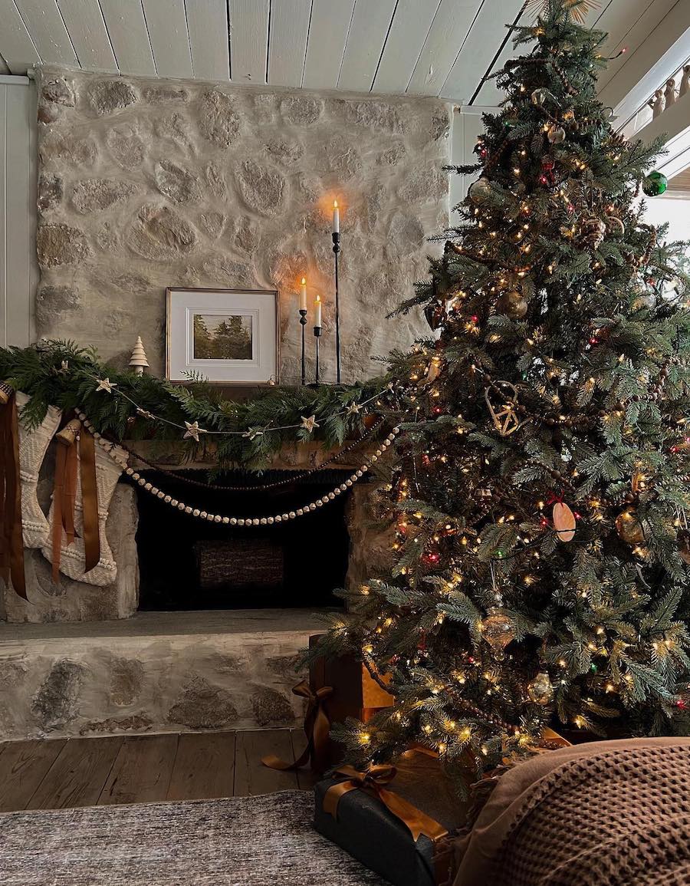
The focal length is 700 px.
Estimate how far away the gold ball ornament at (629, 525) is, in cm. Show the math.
Endpoints: (621, 512), (637, 544)
Actual span ≈ 8.0 cm
Apparent span = sqrt((637 - 621)^2 + (544 - 512)^2) = 36 px
Depth = focal length * actual span / apparent span = 700 * 8.0 / 36 = 155.6 cm
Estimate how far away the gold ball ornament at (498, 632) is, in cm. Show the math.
Endpoints: (498, 610), (498, 655)
Actual span ≈ 10.1 cm
Apparent span = 655 - 610 = 45 px
Depth = focal length * actual span / apparent span = 700 * 10.1 / 45 = 157.1 cm
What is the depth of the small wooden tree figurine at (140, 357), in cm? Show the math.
Endpoints: (137, 337), (146, 371)
Actual span ≈ 13.3 cm
Apparent span = sqrt((146 - 137)^2 + (371 - 337)^2) = 35 px
Depth = focal length * actual span / apparent span = 700 * 13.3 / 35 = 266.0 cm
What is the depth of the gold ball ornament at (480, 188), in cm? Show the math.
Endpoints: (480, 177), (480, 202)
Actual span ≈ 6.4 cm
Apparent span = 202 - 177 = 25 px
Depth = focal length * actual span / apparent span = 700 * 6.4 / 25 = 179.2 cm
